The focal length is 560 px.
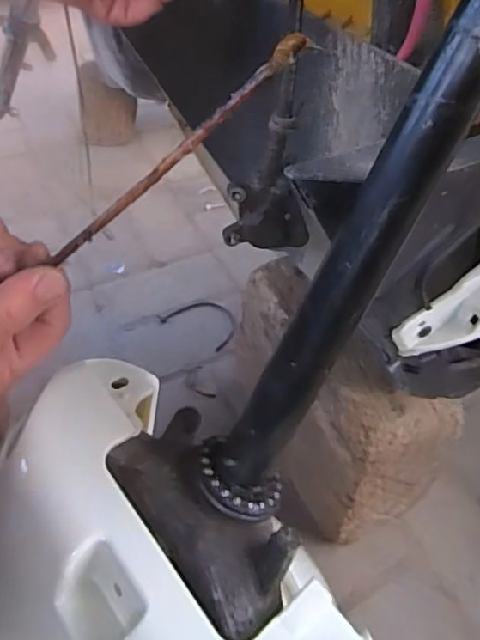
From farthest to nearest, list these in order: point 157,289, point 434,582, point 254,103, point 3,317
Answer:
point 157,289 → point 434,582 → point 254,103 → point 3,317

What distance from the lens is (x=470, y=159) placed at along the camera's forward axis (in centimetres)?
23.4

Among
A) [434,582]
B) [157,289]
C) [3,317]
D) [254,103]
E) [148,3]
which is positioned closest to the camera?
[3,317]

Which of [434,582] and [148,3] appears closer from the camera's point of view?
[148,3]

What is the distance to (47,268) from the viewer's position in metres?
0.26

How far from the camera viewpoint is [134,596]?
254 mm

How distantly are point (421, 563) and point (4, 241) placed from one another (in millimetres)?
543

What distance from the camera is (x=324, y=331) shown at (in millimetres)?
232

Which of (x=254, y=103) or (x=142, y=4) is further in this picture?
(x=254, y=103)

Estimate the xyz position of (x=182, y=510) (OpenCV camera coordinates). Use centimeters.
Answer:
(-2.4, 7.5, 27.2)

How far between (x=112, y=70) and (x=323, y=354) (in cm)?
83.8

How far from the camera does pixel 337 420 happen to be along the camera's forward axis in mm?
535

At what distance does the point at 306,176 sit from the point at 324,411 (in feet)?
1.17

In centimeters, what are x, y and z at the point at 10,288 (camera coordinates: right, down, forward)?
(-10.2, -1.8, 25.6)

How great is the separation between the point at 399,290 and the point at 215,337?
1.745ft

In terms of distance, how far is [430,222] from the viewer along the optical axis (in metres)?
0.26

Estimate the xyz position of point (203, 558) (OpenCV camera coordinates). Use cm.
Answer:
(-1.4, 9.0, 26.2)

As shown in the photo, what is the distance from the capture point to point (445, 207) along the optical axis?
25.3cm

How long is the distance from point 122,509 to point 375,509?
390 millimetres

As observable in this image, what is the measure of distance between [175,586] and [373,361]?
0.34 metres

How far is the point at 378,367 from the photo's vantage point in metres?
0.54

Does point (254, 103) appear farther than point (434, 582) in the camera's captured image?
No

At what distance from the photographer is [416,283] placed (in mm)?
287
